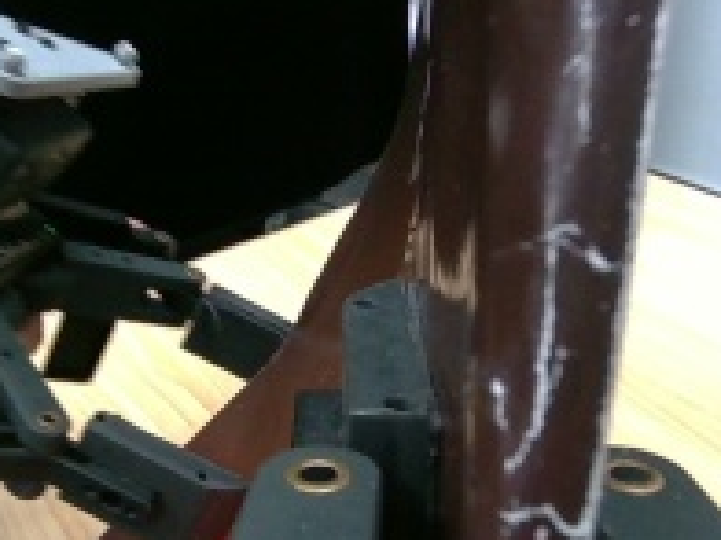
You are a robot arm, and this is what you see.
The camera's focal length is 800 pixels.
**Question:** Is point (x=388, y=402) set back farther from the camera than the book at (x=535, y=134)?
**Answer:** Yes

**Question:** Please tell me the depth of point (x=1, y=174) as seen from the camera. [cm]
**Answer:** 20.5cm

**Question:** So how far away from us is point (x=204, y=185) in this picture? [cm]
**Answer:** 152.0cm

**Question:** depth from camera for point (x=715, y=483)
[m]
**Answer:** 0.291m

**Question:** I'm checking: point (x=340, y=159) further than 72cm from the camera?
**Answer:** Yes

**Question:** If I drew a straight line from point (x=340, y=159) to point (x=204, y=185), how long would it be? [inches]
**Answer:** 12.5in

